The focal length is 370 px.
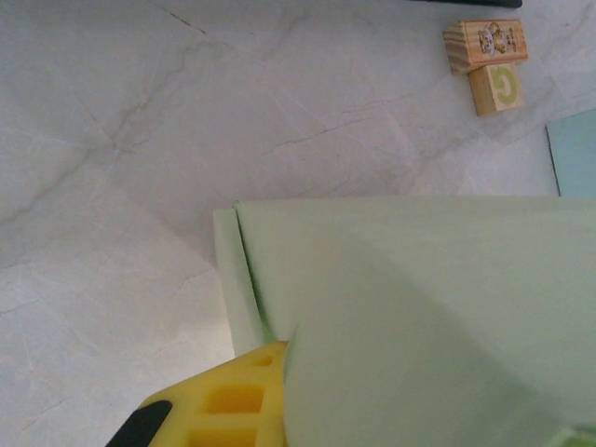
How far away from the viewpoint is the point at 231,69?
18.0 cm

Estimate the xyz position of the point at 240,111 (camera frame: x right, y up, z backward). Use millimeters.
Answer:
(-26, 56, -181)

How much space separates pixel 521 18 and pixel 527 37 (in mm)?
15

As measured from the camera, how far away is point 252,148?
0.183 m

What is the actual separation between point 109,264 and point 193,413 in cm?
11.4

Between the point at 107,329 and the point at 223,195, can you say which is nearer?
the point at 107,329

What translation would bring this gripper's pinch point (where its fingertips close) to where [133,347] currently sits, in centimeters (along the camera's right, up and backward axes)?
(-6.9, -1.8, -6.4)

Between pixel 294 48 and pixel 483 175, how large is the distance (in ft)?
0.500

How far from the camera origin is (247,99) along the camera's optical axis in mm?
183

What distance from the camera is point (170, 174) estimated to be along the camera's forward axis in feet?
0.546

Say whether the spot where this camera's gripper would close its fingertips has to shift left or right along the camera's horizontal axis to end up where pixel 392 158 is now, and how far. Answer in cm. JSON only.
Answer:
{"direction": "right", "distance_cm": 5.9}

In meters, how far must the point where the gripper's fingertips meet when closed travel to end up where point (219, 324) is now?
0.088

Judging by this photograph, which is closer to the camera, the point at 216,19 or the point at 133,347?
the point at 133,347

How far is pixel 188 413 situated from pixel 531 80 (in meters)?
0.323

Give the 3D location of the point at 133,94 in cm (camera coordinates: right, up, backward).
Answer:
(-7.1, 5.8, -16.2)

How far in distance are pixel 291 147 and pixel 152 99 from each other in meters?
0.070

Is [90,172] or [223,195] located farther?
[223,195]

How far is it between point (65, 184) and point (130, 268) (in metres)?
0.043

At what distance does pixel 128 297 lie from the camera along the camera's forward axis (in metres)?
0.157

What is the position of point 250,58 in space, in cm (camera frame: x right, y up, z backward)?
(-2.1, 8.4, -18.4)

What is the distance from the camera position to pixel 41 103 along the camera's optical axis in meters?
0.147

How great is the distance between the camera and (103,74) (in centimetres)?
15.7

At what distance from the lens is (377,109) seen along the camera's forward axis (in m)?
0.215

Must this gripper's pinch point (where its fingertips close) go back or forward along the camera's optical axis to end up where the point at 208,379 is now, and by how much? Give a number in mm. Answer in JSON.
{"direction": "back", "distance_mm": 22}

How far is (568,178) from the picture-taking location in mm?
272
